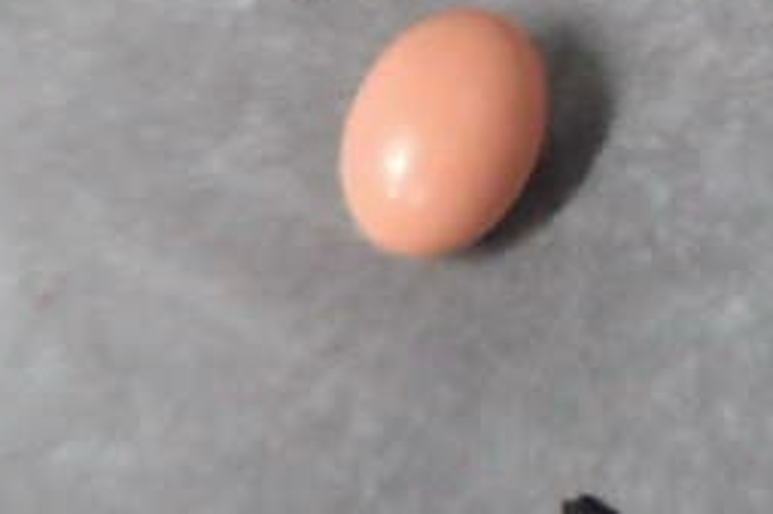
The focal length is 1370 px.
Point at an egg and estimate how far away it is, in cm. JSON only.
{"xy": [451, 101], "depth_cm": 29.9}
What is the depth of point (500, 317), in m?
0.31
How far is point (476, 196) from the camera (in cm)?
29.8
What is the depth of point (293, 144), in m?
0.36
